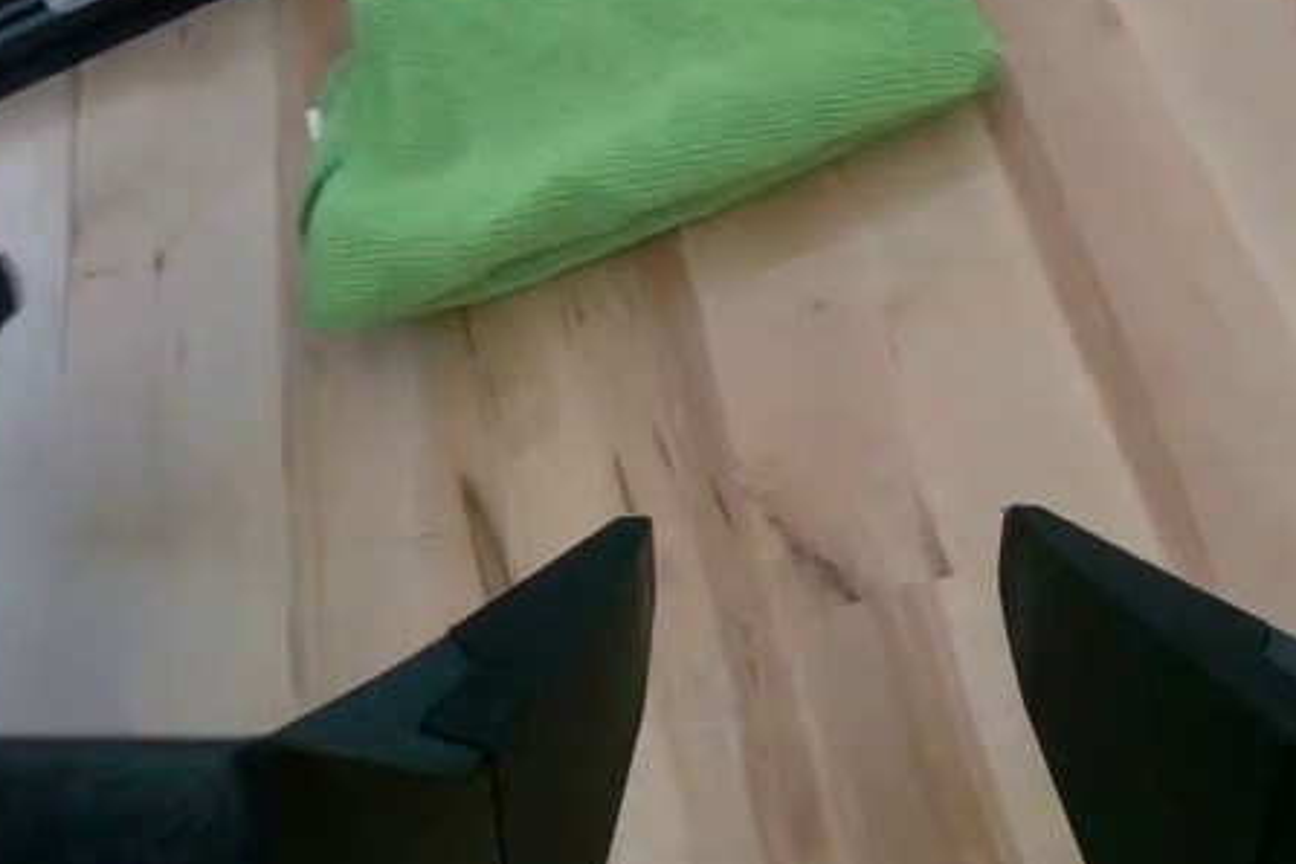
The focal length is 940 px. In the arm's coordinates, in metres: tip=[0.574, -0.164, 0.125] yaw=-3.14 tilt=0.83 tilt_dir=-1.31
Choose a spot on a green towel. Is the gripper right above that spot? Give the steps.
Green towel: pixel (645, 27)
Where the gripper would land: (939, 691)
Error right in the picture ≈ -0.069 m
Error up in the picture ≈ 0.192 m
Picture right, in the arm's axes = (cos(yaw), sin(yaw)) = (cos(-3.14), sin(-3.14)) = (-1.000, -0.002)
Picture up, in the arm's axes = (-sin(yaw), cos(yaw)) = (0.002, -1.000)
Move = error right * picture right + error up * picture up = -0.069 * (-1.000, -0.002) + 0.192 * (0.002, -1.000) = (0.069, -0.192) m
New position = tip + move = (0.574, -0.164) + (0.069, -0.192) = (0.643, -0.356) m
Distance to move = sqrt(0.069^2 + (-0.192)^2) = 0.204 m
Lined up (within 0.02 m)? 0.204 >= 0.02, so no
